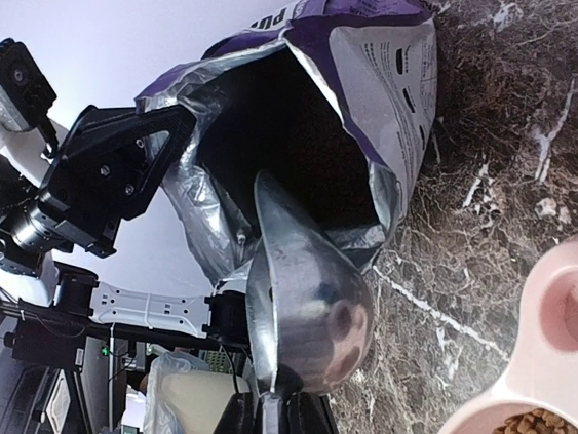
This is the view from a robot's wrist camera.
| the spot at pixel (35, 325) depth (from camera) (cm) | 78.6 |
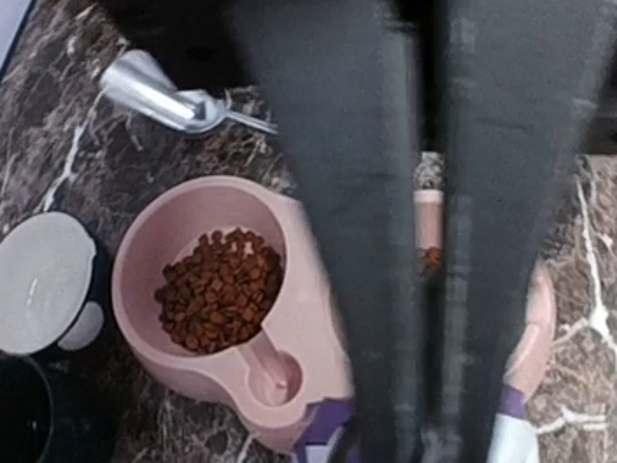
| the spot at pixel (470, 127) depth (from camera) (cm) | 6.5 |
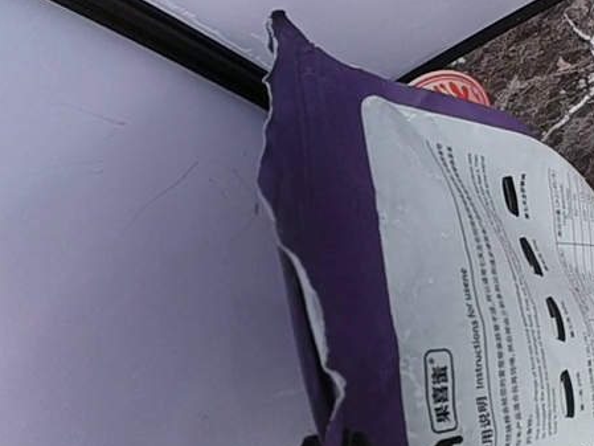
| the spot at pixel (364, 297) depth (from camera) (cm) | 11.2 |
